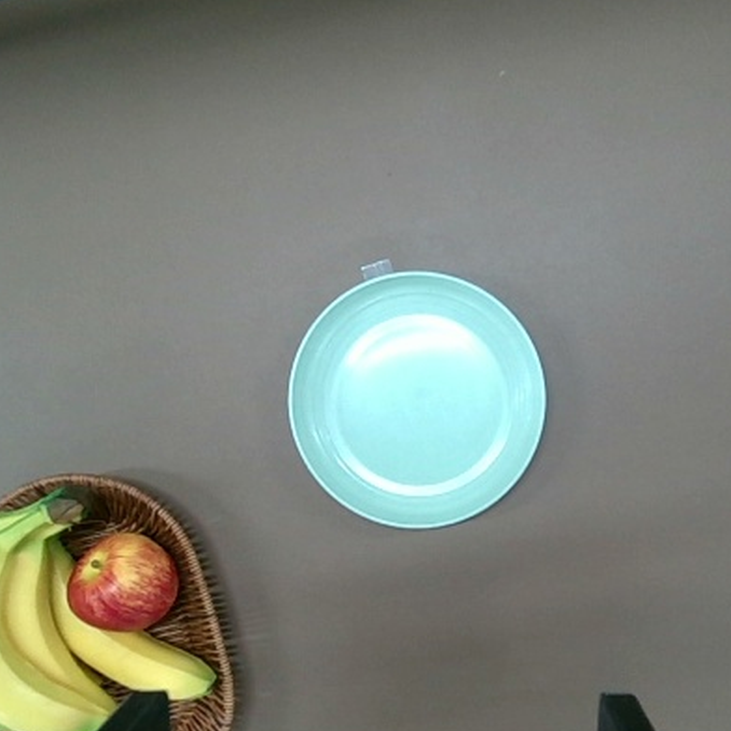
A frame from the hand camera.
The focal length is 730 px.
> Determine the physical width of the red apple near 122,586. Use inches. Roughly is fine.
3 in
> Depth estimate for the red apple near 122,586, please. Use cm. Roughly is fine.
53 cm
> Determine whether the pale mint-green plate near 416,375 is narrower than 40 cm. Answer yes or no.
yes
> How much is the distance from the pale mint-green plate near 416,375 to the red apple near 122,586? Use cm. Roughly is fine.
27 cm
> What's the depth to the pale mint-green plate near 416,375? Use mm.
573 mm
